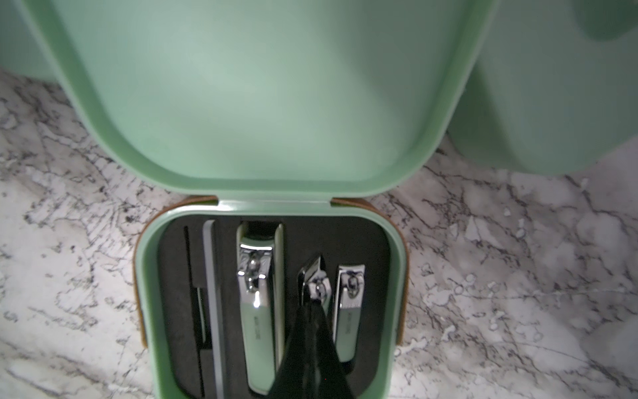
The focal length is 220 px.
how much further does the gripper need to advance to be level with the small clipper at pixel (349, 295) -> 0.7 cm
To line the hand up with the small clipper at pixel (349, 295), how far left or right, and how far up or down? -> right by 1.6 cm, up by 0.6 cm
